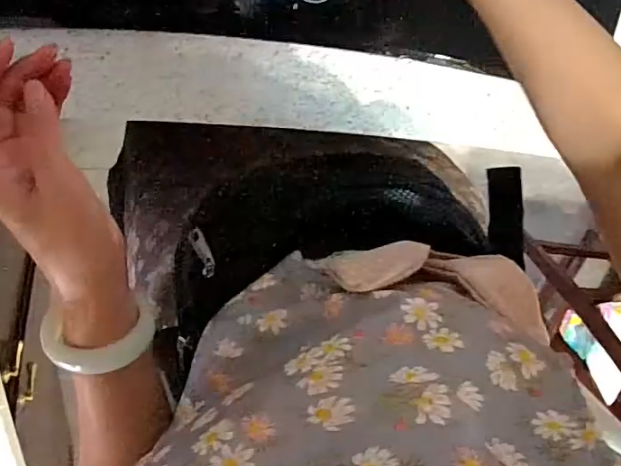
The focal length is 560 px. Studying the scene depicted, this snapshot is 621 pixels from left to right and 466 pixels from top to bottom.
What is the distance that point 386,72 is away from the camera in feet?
1.491

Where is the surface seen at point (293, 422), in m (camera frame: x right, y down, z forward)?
(-0.006, 0.075, 0.210)

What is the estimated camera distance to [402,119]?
484mm

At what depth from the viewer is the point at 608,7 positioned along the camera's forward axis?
0.468m

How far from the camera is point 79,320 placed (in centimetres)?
29.0

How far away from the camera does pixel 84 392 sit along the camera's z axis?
31.6cm

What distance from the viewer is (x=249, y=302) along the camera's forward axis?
0.339m

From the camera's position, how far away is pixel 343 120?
0.469 m

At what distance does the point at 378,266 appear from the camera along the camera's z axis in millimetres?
310

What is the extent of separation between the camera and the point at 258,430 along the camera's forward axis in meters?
0.210
